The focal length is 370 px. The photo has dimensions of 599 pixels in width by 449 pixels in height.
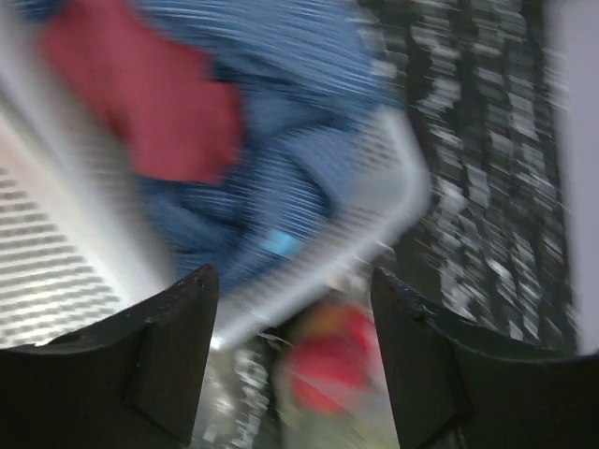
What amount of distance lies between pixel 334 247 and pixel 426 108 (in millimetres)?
294

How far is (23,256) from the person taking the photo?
1.027ft

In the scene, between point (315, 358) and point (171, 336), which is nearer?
point (171, 336)

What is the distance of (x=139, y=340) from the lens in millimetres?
75

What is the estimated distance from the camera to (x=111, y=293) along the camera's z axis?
339 millimetres

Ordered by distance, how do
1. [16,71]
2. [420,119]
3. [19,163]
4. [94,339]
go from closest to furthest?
[94,339], [16,71], [19,163], [420,119]

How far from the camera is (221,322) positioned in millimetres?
282

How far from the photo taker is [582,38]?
0.607m

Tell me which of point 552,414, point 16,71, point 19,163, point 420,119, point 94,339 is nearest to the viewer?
point 552,414

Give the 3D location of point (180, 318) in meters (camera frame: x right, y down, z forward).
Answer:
(-0.032, 0.024, 0.097)

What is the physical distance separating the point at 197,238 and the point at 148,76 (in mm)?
133

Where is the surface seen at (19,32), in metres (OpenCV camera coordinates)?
(-0.202, -0.140, 0.259)

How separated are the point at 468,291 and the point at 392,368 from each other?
0.465 meters

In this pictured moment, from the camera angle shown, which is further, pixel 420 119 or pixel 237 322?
pixel 420 119

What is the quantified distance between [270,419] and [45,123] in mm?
354

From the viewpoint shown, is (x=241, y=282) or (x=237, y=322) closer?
(x=237, y=322)

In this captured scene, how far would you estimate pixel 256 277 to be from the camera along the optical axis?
12.52 inches

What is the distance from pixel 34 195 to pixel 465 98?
0.541 meters

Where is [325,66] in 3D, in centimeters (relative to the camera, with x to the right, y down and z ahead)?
(1.9, -12.6, 28.4)

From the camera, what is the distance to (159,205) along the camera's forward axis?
309 mm

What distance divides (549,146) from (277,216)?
1.749 ft

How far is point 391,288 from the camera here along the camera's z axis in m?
0.116

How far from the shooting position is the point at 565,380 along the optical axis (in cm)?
4.1
